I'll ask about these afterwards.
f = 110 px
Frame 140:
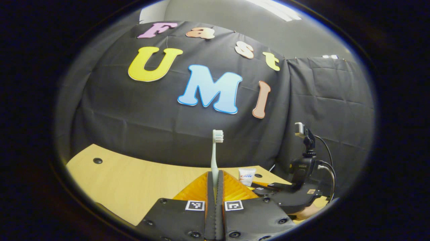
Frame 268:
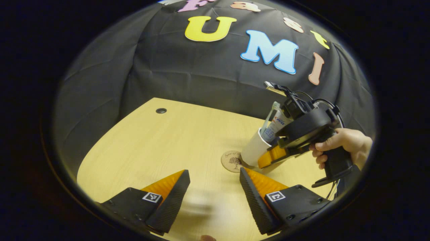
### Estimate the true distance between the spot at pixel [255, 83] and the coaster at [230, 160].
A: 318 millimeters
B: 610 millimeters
B

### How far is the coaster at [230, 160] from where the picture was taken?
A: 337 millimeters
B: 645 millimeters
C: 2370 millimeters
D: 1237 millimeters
A

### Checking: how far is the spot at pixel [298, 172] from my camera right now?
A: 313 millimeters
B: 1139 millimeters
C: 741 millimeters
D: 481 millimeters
A

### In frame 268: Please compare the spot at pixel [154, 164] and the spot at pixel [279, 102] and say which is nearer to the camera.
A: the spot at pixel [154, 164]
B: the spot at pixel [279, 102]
A

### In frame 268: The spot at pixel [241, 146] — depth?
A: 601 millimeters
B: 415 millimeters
B

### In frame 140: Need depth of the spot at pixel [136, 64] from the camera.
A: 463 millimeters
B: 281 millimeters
A

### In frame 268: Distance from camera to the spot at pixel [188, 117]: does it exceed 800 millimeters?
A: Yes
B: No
B

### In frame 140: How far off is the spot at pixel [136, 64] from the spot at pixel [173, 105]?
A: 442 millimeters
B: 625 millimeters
A

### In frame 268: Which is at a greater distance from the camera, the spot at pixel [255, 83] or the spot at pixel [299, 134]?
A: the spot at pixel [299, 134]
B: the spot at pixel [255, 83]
B

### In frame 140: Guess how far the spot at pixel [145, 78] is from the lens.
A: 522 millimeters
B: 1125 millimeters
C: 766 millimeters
A

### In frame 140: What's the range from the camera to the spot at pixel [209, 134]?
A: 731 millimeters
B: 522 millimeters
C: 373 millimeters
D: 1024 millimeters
A

